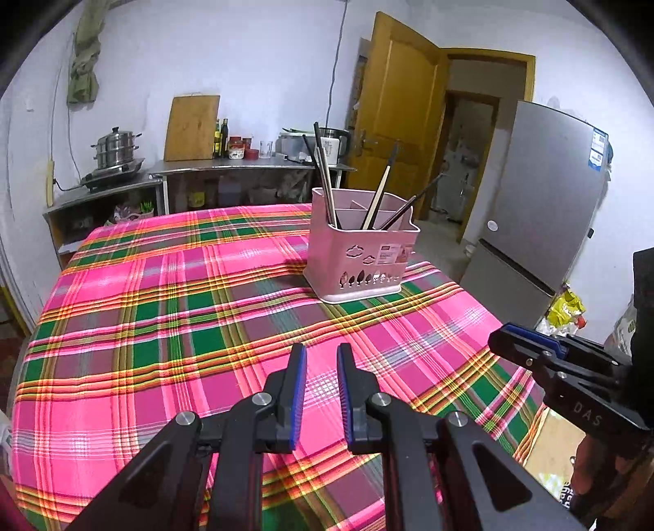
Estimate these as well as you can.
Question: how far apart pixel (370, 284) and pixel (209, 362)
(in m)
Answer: 0.249 m.

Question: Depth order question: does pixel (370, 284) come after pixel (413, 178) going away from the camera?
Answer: No.

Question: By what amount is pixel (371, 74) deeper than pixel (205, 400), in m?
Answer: 0.968 m.

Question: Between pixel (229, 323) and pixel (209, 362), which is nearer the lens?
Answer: Pixel (209, 362).

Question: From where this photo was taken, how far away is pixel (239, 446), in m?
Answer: 0.056 m.

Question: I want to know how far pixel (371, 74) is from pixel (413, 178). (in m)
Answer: 0.953 m.

